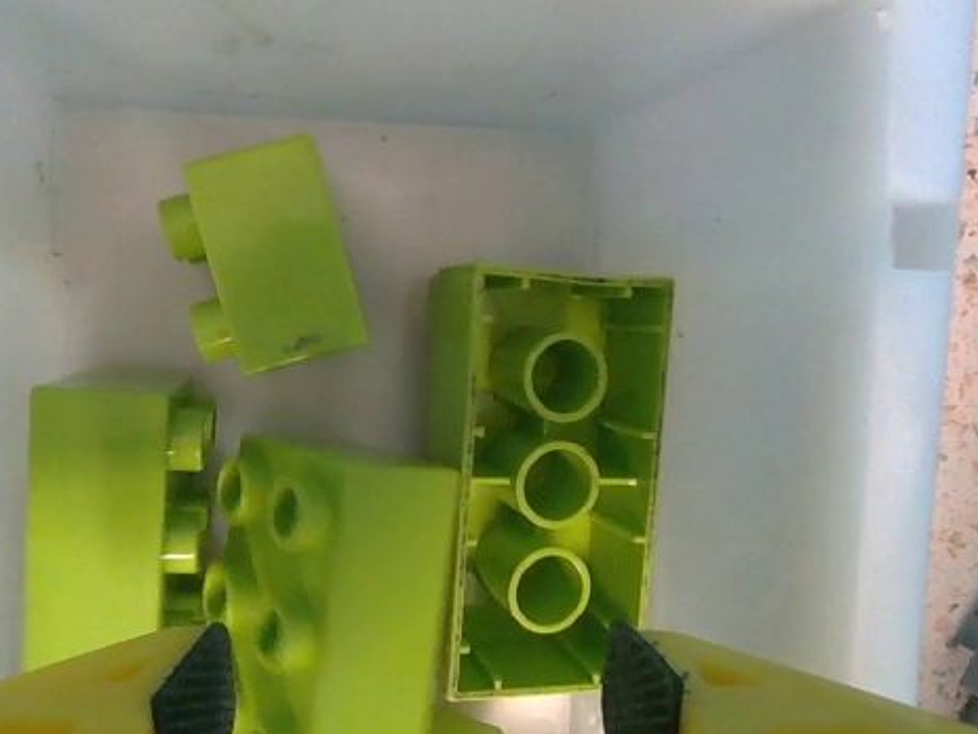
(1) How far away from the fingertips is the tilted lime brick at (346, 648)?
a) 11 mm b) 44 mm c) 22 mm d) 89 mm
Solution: c) 22 mm
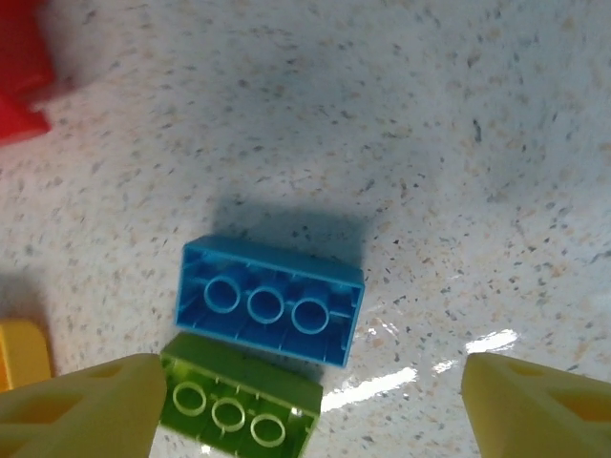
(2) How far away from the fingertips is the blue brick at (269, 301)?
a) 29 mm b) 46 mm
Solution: b) 46 mm
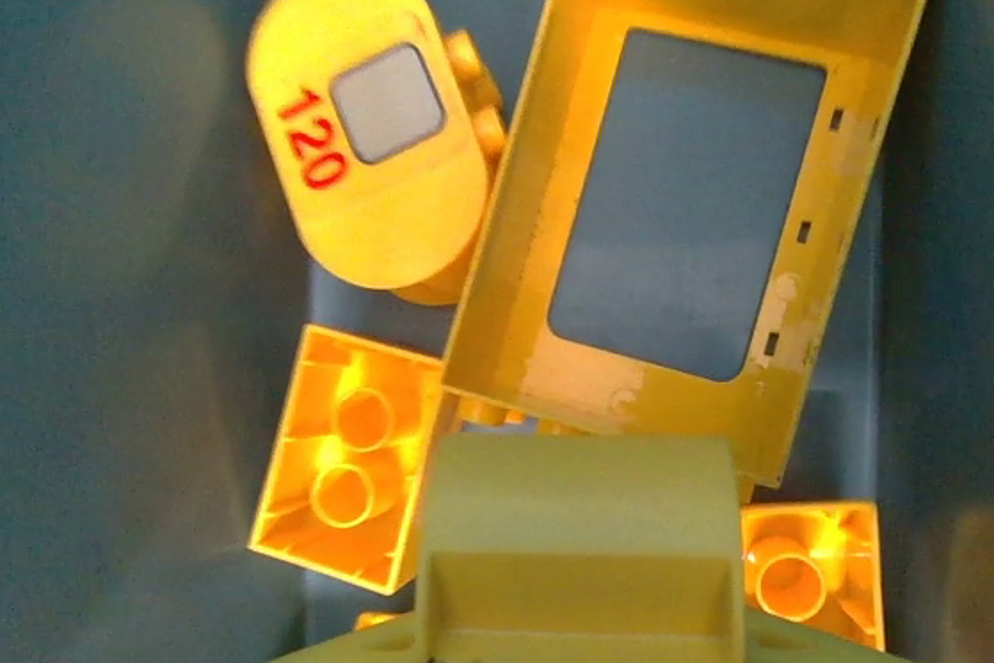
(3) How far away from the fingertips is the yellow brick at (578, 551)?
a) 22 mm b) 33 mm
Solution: b) 33 mm
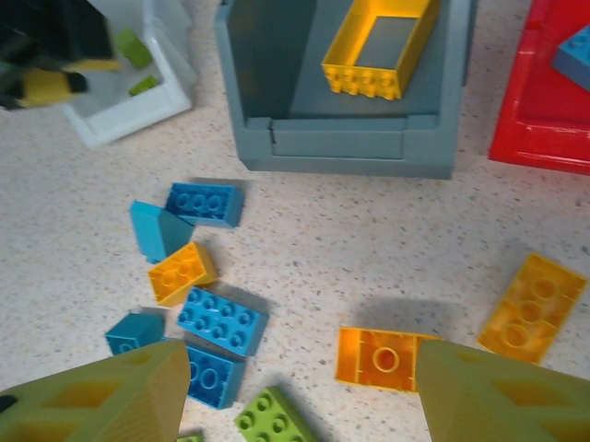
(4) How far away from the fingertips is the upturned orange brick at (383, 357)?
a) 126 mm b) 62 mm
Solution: a) 126 mm
